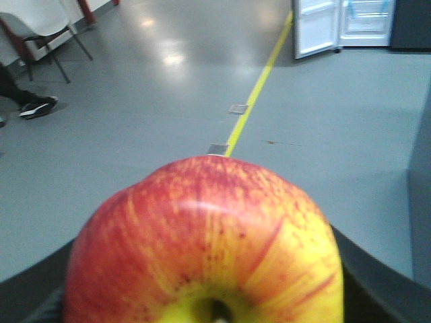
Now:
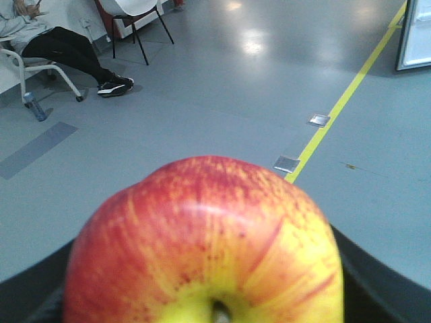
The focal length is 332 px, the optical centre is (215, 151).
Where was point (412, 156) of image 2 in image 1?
[317, 125]
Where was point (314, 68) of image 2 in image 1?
[229, 67]
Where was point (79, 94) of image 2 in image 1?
[0, 120]
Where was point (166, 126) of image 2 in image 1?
[98, 137]
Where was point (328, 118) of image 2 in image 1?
[247, 106]
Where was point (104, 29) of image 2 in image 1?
[16, 52]
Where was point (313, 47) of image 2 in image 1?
[225, 49]
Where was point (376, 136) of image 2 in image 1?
[287, 114]
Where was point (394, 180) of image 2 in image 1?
[306, 146]
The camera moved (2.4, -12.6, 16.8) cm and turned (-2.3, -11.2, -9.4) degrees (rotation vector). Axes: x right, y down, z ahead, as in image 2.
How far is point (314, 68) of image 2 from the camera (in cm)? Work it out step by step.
Same point in image 1: (229, 67)
Lens distortion: small
Without the rotation = (229, 67) rotated by (2.3, 11.2, 9.4) degrees = (311, 59)
Shift in y = 59 − 68 = -9 px, too small to triangulate
Estimated depth ≈ 257.5 cm
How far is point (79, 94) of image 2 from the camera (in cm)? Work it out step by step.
Same point in image 1: (0, 120)
Lens distortion: small
Without the rotation = (0, 120) rotated by (2.3, 11.2, 9.4) degrees = (89, 83)
Shift in y = 83 − 94 = -11 px
Pixels from centre = 83 − 151 = -68 px
Depth = (focal length × move down − pixels from centre × move ahead) / shift = (332 × (-12.6) − (-68) × 16.8) / (-11) = (-4183.2 − (-1142.4)) / (-11) = -3040.8 / (-11) = 276.4 cm
